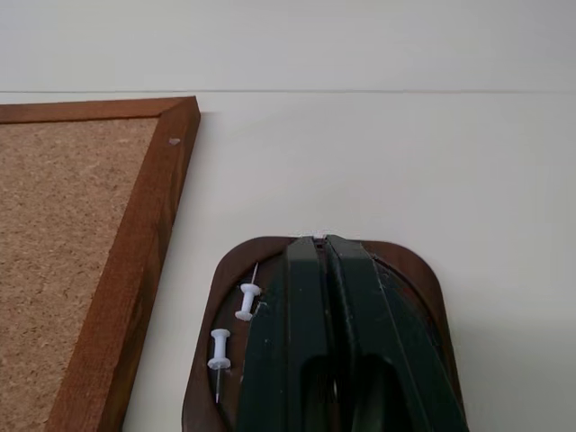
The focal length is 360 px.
1. What distance separates the surface at <218, 370> from the camera in cm? Roughly is fine. Say it as you would aloud.
twelve centimetres
2. I want to know how far the surface at <418, 328> is from the camera. Answer in cm. Roughly is fine. Say it as you would aloud.
six centimetres
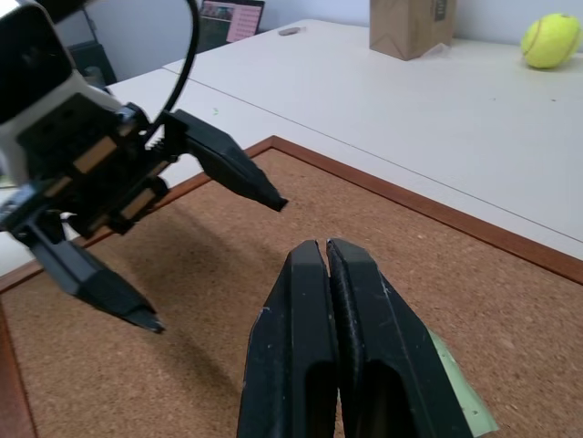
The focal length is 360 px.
3. What distance separates the surface at <496, 317> from the camera in cm? Roughly is fine. Say it as you would aloud.
nineteen centimetres
4. I want to know how far the surface at <273, 252> is from the camera. Answer in cm. Roughly is fine. Say it as you would aloud.
twenty-five centimetres
